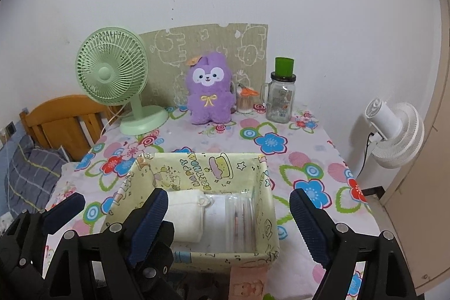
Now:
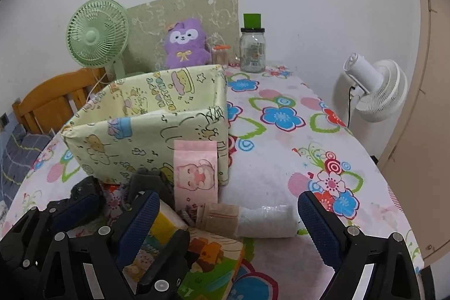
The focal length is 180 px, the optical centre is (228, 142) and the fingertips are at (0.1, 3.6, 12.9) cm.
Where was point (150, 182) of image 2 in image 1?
[206, 291]
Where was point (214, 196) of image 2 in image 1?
[260, 298]
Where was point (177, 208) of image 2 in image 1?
out of view
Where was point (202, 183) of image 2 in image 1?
[252, 293]
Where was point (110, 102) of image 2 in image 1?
[139, 181]
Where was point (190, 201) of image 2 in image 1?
out of view
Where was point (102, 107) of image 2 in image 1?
[133, 191]
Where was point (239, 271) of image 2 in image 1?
out of view
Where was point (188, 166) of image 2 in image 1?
[242, 284]
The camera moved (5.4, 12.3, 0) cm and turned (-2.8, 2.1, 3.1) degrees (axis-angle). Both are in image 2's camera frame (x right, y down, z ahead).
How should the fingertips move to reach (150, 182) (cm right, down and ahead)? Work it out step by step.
In image 1: (206, 291)
Lens distortion: too large to triangulate
Depth: about 15.9 cm
Right of the camera: about -7.5 cm
Down from the camera: about 3.8 cm
From the fingertips = (right, down, depth) - fingertips = (-7.5, 3.8, 15.9) - (0.1, 3.6, 12.9) = (-7.6, 0.2, 3.0) cm
Is that point where the fingertips would close? no
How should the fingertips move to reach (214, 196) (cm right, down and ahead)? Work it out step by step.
In image 1: (260, 298)
Lens distortion: too large to triangulate
Depth: about 15.8 cm
Right of the camera = (x - centre x) * depth / focal length = (214 - 228) * 15.8 / 180 = -1.2 cm
Down from the camera = (y - centre y) * depth / focal length = (196 - 142) * 15.8 / 180 = 4.7 cm
From the fingertips = (right, down, depth) - fingertips = (-1.2, 4.7, 15.8) - (0.1, 3.6, 12.9) = (-1.3, 1.1, 2.9) cm
Is that point where the fingertips would close? no
